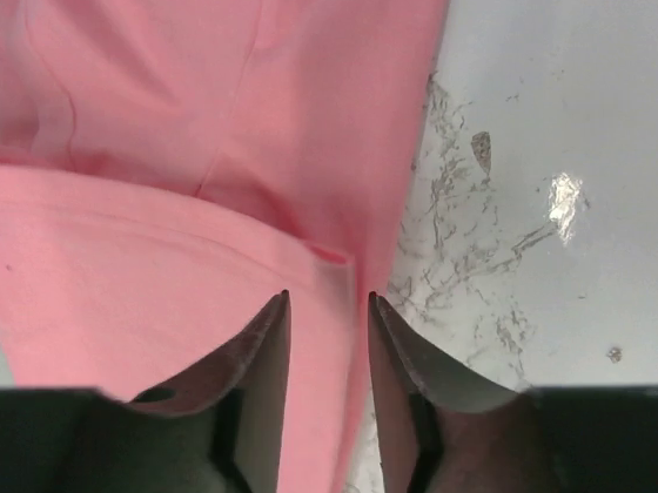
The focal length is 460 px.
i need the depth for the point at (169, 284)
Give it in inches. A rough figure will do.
About 9 in from the camera.
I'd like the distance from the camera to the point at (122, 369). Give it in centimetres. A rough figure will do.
I'd say 26 cm.
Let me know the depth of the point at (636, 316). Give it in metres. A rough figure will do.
I'd estimate 0.17 m.
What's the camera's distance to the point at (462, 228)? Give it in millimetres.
182 mm.
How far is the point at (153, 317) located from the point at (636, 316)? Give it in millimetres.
Around 216 mm.
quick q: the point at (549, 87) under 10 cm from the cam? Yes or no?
no
